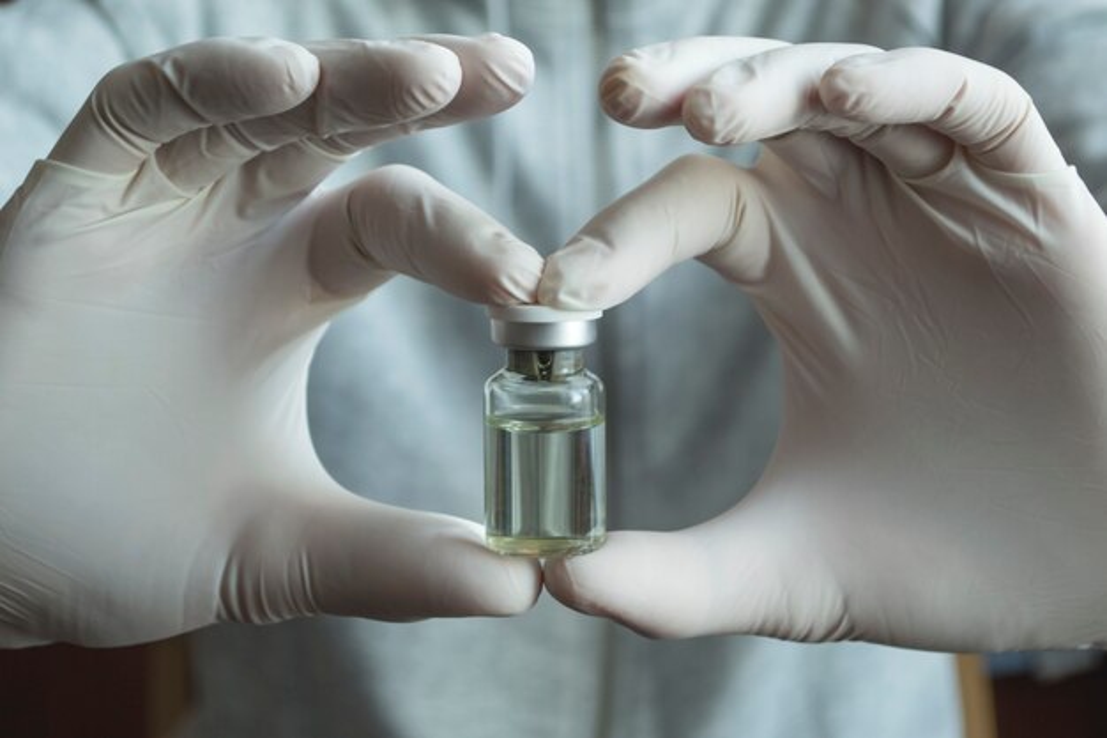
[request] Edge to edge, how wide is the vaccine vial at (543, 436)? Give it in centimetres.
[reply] 2.4 cm
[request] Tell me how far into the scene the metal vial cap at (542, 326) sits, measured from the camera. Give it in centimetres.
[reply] 39.5 cm
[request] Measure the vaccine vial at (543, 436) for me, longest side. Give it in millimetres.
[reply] 52 mm
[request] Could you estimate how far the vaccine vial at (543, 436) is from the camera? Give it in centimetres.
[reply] 42.6 cm
